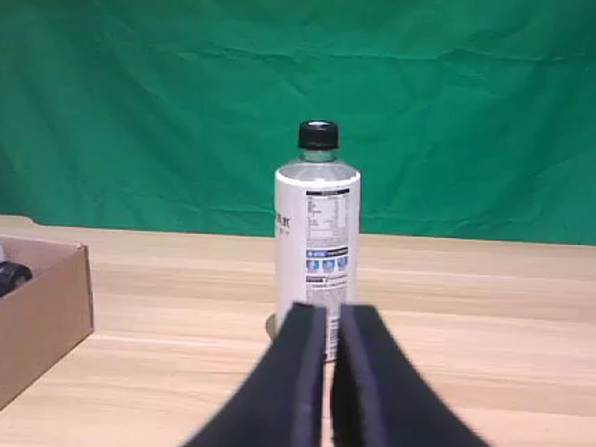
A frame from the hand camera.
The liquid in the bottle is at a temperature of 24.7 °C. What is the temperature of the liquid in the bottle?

The liquid in the bottle is at 24.7 °C.

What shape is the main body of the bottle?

The main body of the bottle is cylindrical.

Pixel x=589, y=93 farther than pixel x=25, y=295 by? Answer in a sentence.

That's about 47.0 centimetres.

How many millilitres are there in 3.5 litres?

3500 millilitres

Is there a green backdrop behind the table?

Yes, a green backdrop hangs behind the table.

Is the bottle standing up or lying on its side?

The bottle is standing upright.

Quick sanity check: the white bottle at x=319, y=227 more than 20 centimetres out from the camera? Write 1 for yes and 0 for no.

1

